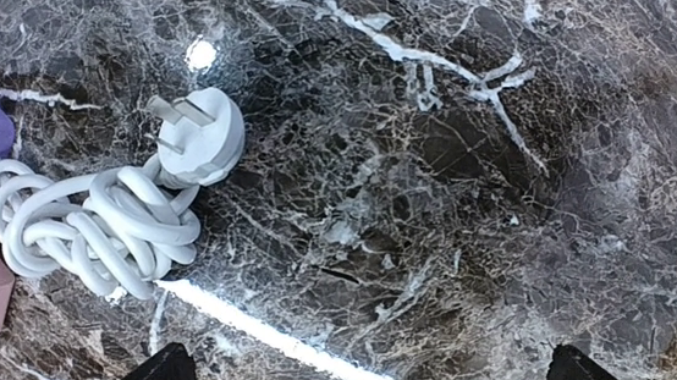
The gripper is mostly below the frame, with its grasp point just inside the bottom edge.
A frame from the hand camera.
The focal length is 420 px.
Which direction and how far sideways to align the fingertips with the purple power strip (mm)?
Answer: 209 to the left
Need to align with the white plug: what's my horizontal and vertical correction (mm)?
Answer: 59 to the left / 38 up
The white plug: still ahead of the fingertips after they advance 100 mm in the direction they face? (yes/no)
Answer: no
